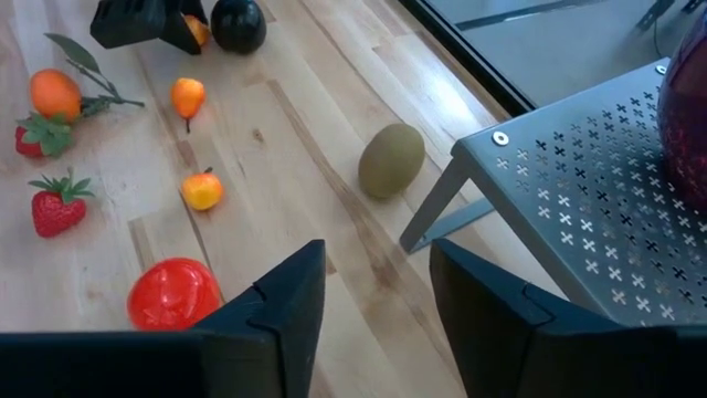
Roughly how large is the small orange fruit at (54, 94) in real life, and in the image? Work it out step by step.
Actual span ≈ 3.9 cm
Endpoints: (53, 115), (57, 70)
Apparent span = sqrt((57 - 53)^2 + (115 - 70)^2) = 45 px
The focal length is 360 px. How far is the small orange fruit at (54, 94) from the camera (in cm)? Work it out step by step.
Distance from the camera = focal length * actual span / apparent span = 360 * 3.9 / 45 = 31.2 cm
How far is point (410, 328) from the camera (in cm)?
27.3
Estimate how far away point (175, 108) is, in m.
0.34
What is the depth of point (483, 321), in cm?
7.5
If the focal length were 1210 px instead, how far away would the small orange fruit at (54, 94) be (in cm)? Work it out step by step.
Distance from the camera = focal length * actual span / apparent span = 1210 * 3.9 / 45 = 104.9 cm
